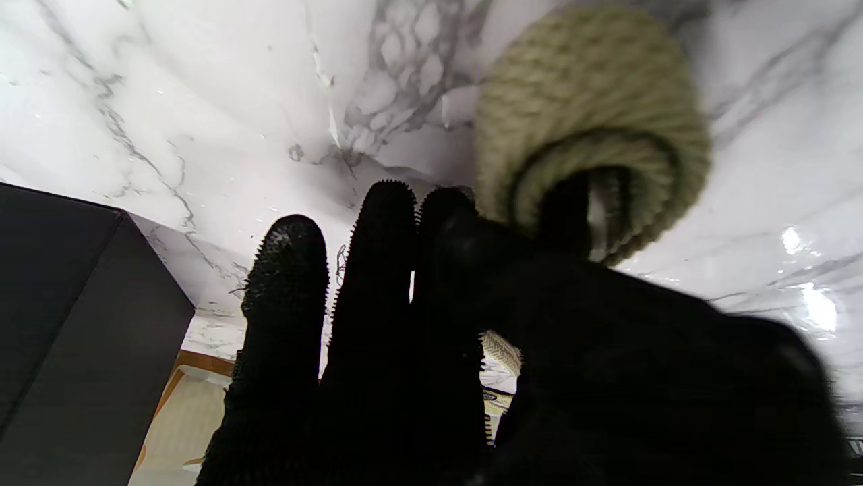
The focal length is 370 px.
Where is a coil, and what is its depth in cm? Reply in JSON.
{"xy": [593, 129], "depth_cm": 8.1}
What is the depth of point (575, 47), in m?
0.075
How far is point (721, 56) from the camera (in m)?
0.078
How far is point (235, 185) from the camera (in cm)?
13.4
